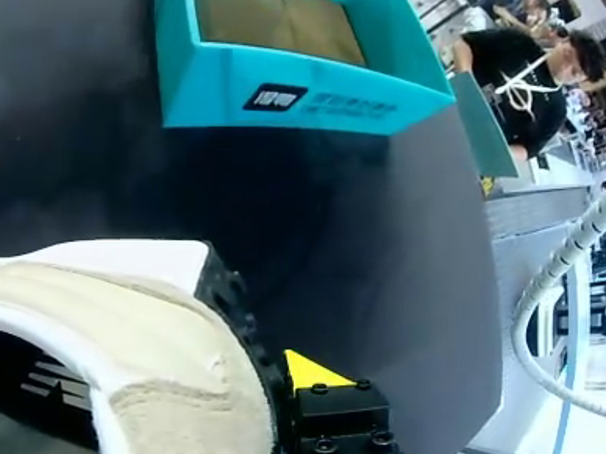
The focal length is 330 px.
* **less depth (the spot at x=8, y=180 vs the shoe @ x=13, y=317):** The shoe @ x=13, y=317
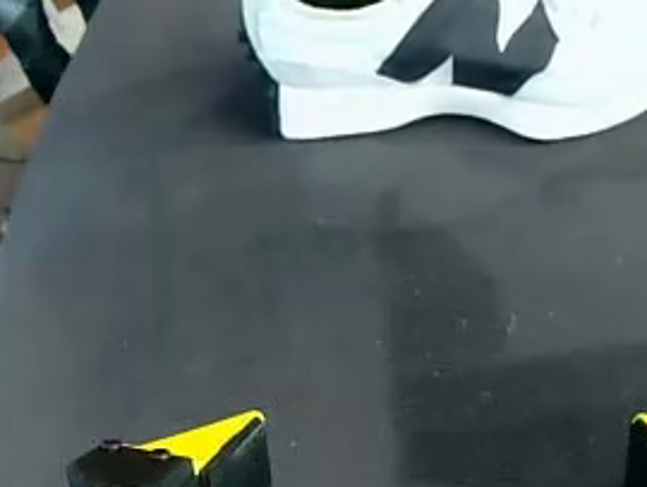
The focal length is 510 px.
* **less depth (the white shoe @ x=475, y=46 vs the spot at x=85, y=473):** The spot at x=85, y=473
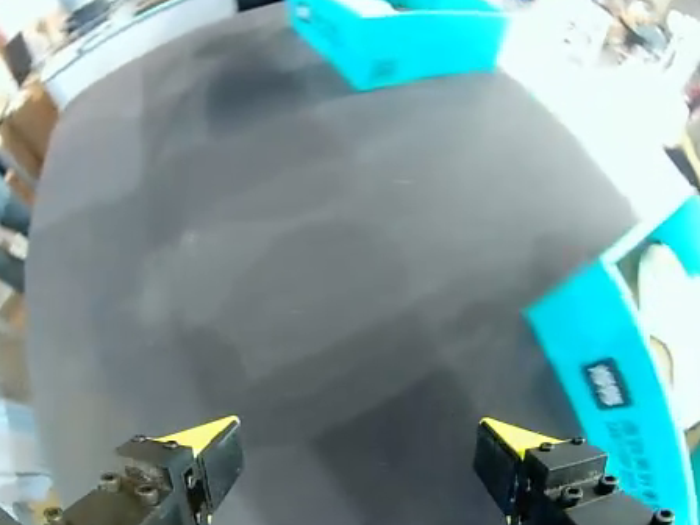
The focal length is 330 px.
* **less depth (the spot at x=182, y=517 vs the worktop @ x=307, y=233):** The spot at x=182, y=517
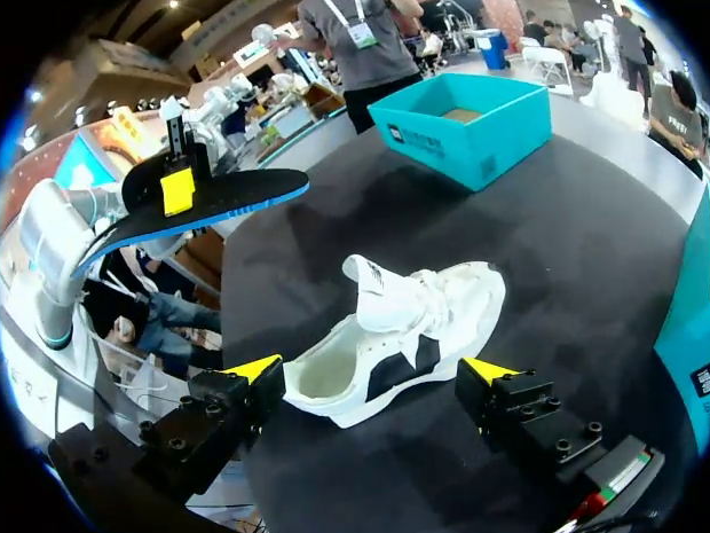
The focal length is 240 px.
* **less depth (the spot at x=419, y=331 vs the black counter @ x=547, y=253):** The spot at x=419, y=331
